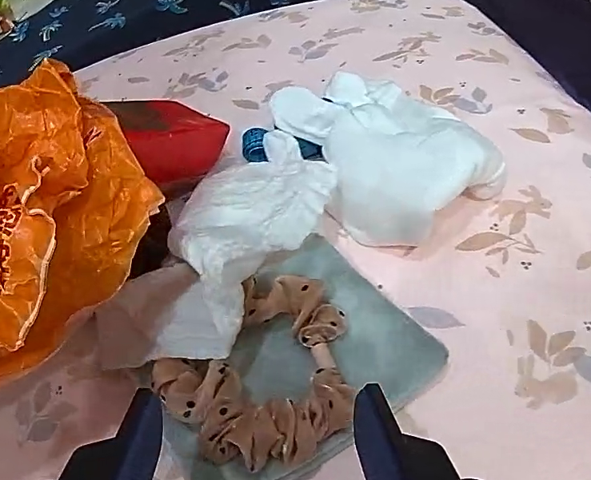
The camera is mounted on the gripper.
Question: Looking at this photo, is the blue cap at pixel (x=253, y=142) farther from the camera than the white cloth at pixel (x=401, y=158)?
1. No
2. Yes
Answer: 2

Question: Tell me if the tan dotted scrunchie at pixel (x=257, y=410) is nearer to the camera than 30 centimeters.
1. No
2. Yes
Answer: 2

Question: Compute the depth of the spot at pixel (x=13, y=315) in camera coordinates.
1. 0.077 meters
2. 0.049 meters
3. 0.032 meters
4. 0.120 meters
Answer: 4

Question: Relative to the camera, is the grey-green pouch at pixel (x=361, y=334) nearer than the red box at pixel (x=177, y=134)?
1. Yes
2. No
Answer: 1

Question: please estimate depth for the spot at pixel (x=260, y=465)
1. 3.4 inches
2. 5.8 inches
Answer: 2

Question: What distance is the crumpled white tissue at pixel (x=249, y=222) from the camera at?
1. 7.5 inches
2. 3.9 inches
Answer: 1

